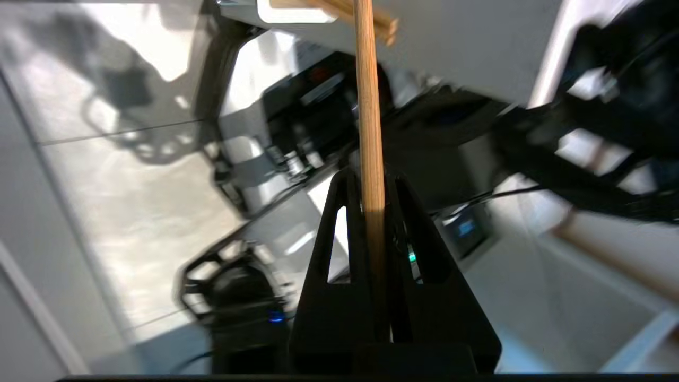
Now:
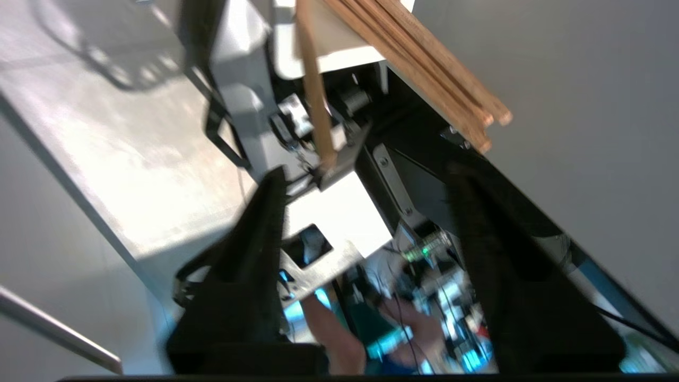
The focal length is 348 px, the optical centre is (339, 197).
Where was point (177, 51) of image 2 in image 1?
[193, 130]
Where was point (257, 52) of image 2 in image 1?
[255, 107]
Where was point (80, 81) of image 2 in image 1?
[111, 156]
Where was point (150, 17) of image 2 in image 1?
[173, 104]
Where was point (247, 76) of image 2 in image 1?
[247, 127]
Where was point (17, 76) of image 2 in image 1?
[61, 149]
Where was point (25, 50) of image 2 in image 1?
[75, 130]
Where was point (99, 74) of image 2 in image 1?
[127, 150]
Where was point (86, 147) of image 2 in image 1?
[106, 216]
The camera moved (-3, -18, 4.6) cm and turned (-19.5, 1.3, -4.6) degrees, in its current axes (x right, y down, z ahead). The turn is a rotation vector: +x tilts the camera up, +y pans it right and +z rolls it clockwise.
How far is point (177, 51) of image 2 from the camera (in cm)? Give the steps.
Same point in image 1: (193, 130)
Lens distortion: small
Corrected for the turn = (193, 130) rotated by (19.5, -1.3, 4.6) degrees = (173, -23)
Disparity in y = -23 - 51 = -74 px
Pixels from centre = -23 - 197 = -220 px
Depth = (focal length * move down - pixels from centre * move ahead) / disparity = (348 * (-18) - (-220) * 4.6) / (-74) = (-6264 - (-1012)) / (-74) = -5252 / (-74) = 71.0 cm
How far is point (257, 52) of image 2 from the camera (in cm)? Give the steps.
Same point in image 1: (255, 107)
Lens distortion: small
Corrected for the turn = (255, 107) rotated by (19.5, -1.3, 4.6) degrees = (245, -47)
Disparity in y = -47 - 52 = -99 px
Pixels from centre = -47 - 197 = -244 px
Depth = (focal length * move down - pixels from centre * move ahead) / disparity = (348 * (-18) - (-244) * 4.6) / (-99) = (-6264 - (-1122.4)) / (-99) = -5141.6 / (-99) = 51.9 cm
